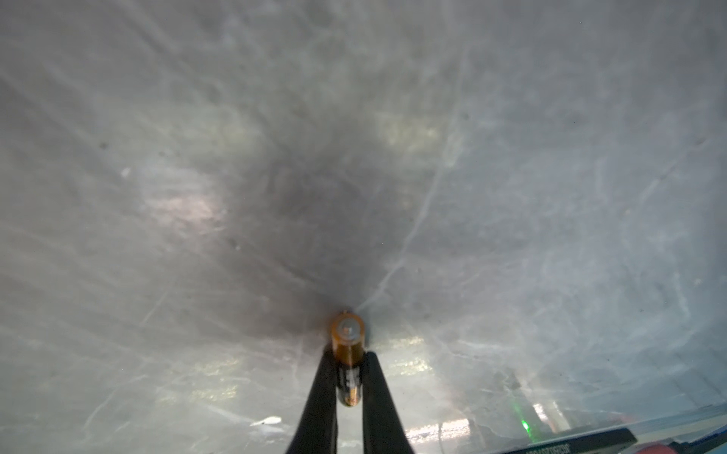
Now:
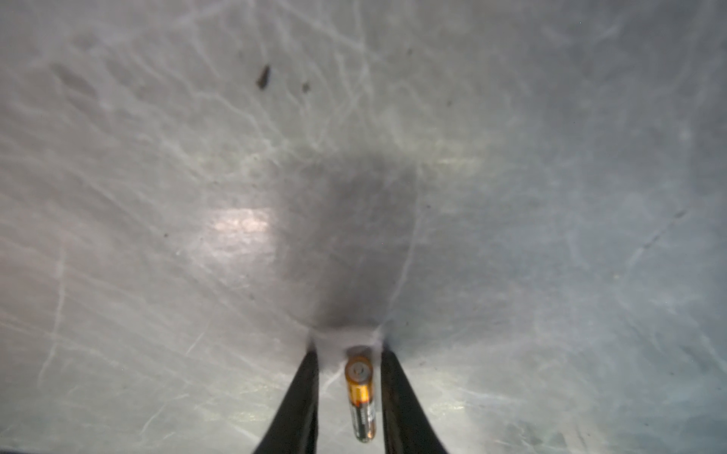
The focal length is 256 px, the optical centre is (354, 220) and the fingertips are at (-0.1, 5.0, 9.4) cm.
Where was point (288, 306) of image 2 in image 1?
[281, 253]
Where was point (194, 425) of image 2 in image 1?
[156, 411]
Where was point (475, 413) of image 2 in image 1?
[468, 364]
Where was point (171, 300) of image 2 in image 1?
[118, 250]
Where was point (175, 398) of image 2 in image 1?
[129, 382]
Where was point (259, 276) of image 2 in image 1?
[246, 211]
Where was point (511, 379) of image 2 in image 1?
[508, 326]
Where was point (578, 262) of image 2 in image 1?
[599, 195]
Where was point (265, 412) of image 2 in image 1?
[247, 386]
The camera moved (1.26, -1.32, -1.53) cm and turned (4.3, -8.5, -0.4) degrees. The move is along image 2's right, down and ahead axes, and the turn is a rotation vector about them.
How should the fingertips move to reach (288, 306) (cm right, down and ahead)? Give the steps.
Same point in image 1: (281, 253)
Lens distortion: small, but non-square pixels can throw off triangulation
Depth ≈ 8.3 cm
Right of the camera ≈ -2.2 cm
Down from the camera ≈ 2.6 cm
Offset = (right, down, depth) - fingertips = (-2.2, 2.6, 8.3) - (-0.1, 5.0, 9.4) = (-2.1, -2.4, -1.1) cm
Is that point where the fingertips would close? no
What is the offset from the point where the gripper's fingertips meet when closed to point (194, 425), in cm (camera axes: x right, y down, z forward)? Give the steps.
Same point in image 1: (156, 411)
Lens distortion: small
With the camera's turn undone = (156, 411) rotated by (-4.3, 8.5, 0.4) degrees = (200, 420)
Disparity in x = 200 - 194 = 6 px, too small to triangulate
Depth ≈ 11.7 cm
Right of the camera ≈ -7.3 cm
Down from the camera ≈ 8.9 cm
Offset = (right, down, depth) - fingertips = (-7.3, 8.9, 11.7) - (-0.1, 5.0, 9.4) = (-7.2, 3.9, 2.3) cm
Is that point where the fingertips would close? no
